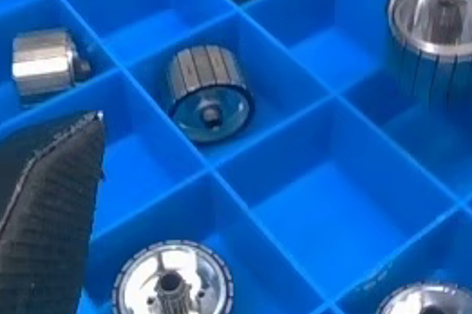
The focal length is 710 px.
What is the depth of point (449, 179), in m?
0.250
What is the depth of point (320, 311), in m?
0.186
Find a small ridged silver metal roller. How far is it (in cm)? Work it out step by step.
Position in the image: (172, 287)
Edge pixels: (113, 310), (230, 310)
Apparent size = 230 - 113 = 117 px
Actual size ~ 3.3 cm
Depth = focal length * actual size / apparent size = 710 * 3.3 / 117 = 20.0 cm
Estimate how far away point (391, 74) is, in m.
0.234
